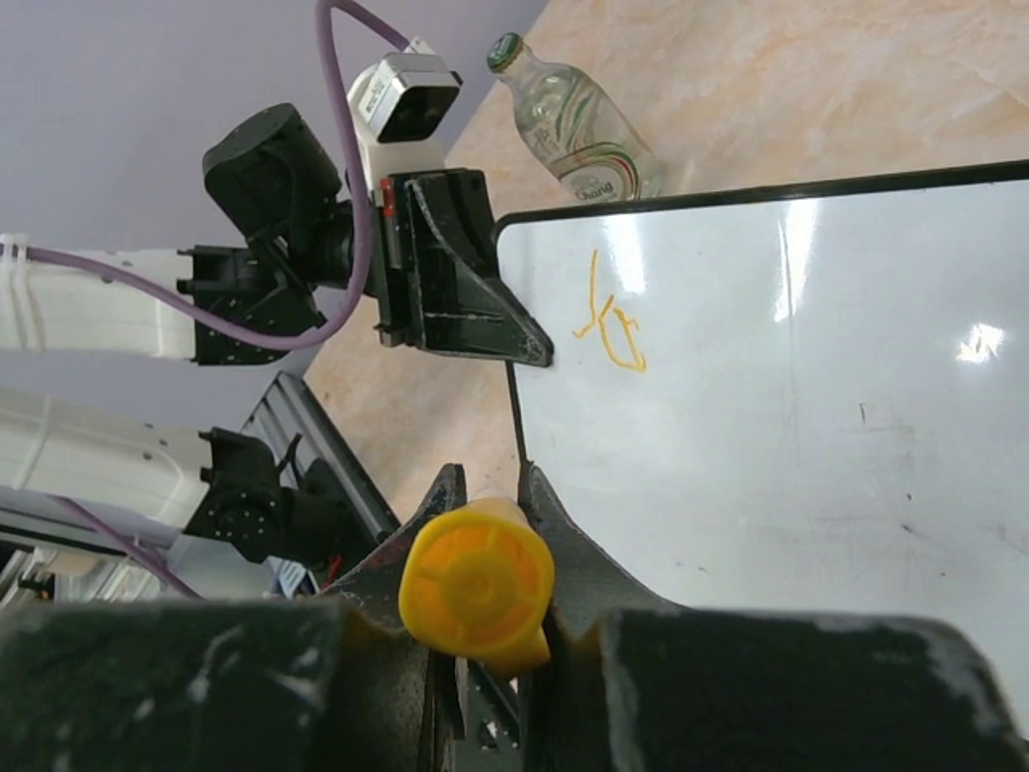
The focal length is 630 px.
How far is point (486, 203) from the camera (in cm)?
36.5
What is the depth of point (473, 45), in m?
0.780
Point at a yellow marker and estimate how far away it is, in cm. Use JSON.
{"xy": [476, 586], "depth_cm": 7.1}
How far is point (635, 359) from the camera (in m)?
0.294
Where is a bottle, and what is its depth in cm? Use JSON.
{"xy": [569, 121], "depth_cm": 43.0}
